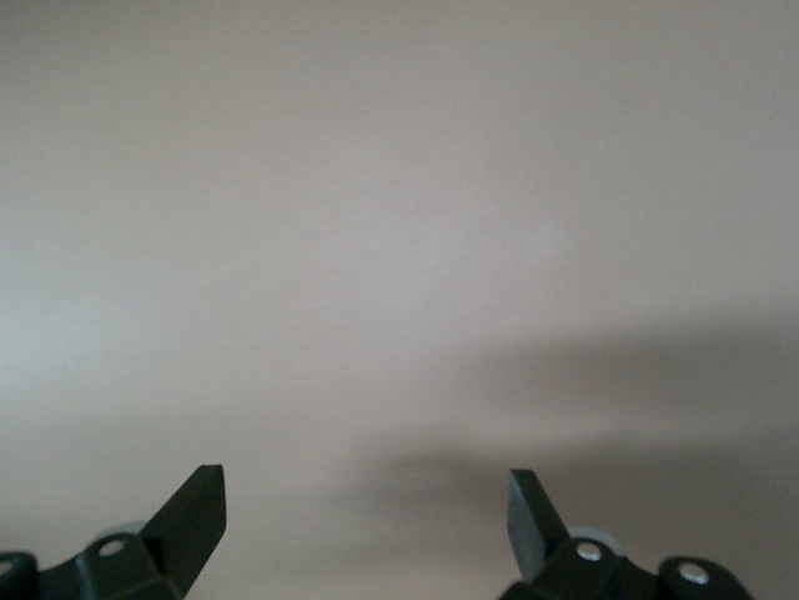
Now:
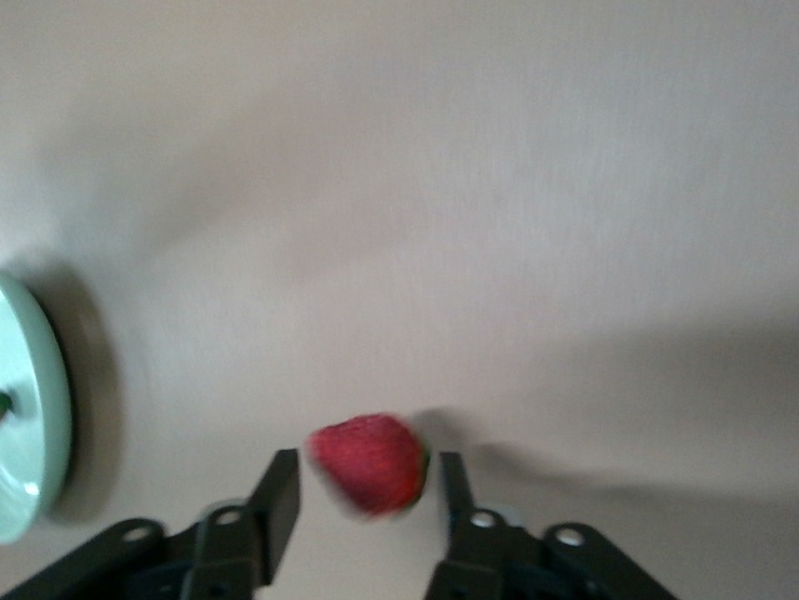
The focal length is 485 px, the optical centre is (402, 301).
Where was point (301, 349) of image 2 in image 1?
hidden
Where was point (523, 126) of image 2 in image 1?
[297, 460]
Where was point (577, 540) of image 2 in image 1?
on the gripper
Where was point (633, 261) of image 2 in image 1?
[348, 560]
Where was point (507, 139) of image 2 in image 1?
[287, 464]
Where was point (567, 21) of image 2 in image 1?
[327, 408]
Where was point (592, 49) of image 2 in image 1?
[338, 430]
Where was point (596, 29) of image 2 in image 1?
[341, 419]
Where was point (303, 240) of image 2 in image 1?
[141, 481]
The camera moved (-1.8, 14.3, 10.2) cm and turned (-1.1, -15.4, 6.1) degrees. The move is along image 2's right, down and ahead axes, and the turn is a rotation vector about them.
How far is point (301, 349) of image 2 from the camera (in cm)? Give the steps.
Same point in image 1: hidden, so can't triangulate
Depth ≈ 22.5 cm
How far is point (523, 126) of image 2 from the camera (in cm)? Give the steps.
Same point in image 1: (297, 460)
Lens distortion: small
Corrected for the turn = (297, 460) rotated by (1.1, 15.4, -6.1) degrees = (446, 450)
Disparity in y = 450 - 126 = 324 px
Pixels from centre = 450 - 301 = 149 px
Depth = (focal length * move down - pixels from centre * move ahead) / disparity = (485 * 14.3 - 149 * 10.2) / 324 = (6935.5 - 1519.8) / 324 = 5415.7 / 324 = 16.7 cm
